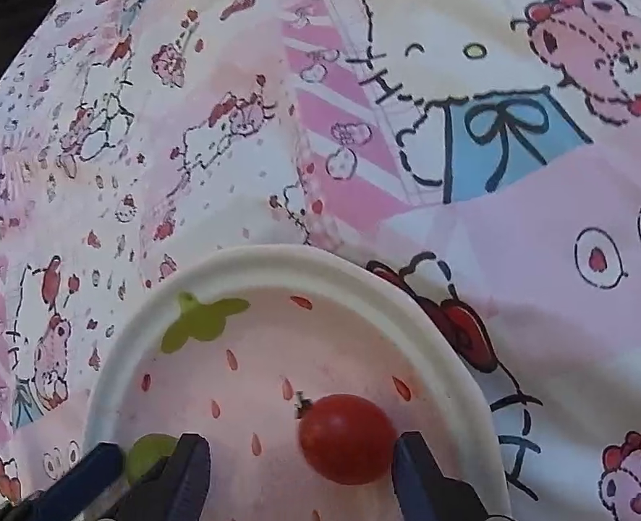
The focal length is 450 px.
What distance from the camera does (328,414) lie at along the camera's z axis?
0.430 ft

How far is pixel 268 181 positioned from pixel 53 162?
0.839 ft

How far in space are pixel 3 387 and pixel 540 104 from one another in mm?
376

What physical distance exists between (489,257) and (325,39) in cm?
13.3

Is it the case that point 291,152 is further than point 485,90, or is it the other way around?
point 291,152

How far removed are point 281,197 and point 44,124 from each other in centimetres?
33.6

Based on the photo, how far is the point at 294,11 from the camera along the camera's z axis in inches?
8.39

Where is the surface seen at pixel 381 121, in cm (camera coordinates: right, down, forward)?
(2.2, -5.1, 15.8)

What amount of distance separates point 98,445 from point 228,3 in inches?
10.76

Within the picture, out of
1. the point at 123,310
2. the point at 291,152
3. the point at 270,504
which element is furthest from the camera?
the point at 123,310

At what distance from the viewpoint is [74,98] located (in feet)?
1.153

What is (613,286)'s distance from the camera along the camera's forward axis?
0.331 feet

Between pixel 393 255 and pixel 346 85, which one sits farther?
pixel 346 85

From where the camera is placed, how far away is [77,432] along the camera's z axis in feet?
0.706

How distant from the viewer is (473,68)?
0.467ft

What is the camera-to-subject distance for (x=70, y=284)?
0.846 feet

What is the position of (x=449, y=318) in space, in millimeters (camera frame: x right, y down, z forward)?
(37, 16, 123)

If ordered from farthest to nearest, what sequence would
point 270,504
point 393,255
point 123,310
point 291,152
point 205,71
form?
point 205,71, point 123,310, point 291,152, point 270,504, point 393,255

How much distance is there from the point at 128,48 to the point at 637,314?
1.249 feet

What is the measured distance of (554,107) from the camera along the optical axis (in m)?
0.122

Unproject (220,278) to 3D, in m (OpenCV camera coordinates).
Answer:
(-0.040, 0.007, 0.177)

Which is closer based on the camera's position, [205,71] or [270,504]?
[270,504]

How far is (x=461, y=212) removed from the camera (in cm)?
12.9
